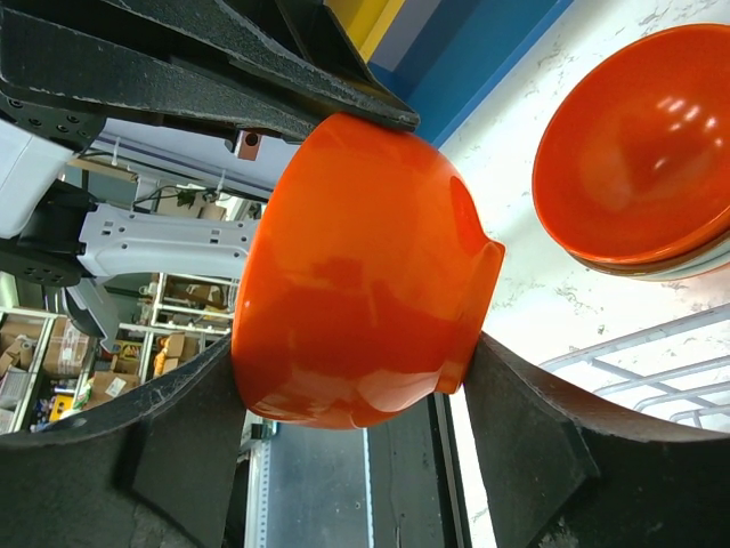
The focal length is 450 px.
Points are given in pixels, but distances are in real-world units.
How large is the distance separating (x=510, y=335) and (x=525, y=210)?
0.353ft

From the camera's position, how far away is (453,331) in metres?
0.12

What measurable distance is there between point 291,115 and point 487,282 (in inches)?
3.00

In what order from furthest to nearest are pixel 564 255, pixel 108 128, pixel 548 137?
pixel 108 128
pixel 564 255
pixel 548 137

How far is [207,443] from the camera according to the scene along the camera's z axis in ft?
0.34

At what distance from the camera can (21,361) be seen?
10.132ft

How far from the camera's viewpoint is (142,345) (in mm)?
3622

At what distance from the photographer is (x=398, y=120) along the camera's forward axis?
12.8cm

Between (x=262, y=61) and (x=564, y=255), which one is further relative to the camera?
(x=564, y=255)

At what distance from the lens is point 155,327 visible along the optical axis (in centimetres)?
359.9

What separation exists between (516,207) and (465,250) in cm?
29.6

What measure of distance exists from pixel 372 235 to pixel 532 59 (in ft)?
1.28

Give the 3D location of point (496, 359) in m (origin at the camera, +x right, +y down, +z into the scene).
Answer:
(0.033, 0.021, 0.111)

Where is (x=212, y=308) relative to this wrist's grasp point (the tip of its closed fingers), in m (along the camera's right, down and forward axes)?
(-1.359, 0.284, 3.884)

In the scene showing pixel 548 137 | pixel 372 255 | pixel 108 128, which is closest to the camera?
pixel 372 255

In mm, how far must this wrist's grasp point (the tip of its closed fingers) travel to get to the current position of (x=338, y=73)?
90

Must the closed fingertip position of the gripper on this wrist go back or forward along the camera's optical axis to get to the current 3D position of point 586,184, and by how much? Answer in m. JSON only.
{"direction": "forward", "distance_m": 0.095}

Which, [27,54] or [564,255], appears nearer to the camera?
[27,54]

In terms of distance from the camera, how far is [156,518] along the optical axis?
7.8cm

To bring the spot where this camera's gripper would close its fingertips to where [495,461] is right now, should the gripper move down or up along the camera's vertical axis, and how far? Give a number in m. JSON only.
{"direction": "down", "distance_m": 0.026}

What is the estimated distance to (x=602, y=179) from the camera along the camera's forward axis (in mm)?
240

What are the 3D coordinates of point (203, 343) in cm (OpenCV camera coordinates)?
(-128.4, 54.7, 358.4)

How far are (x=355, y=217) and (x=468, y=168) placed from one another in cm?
38.5

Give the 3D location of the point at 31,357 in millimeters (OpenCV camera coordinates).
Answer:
(-2347, 585, 3122)

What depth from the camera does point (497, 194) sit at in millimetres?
419

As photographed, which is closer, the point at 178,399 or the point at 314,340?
the point at 178,399

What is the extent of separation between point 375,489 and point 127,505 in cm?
46.4
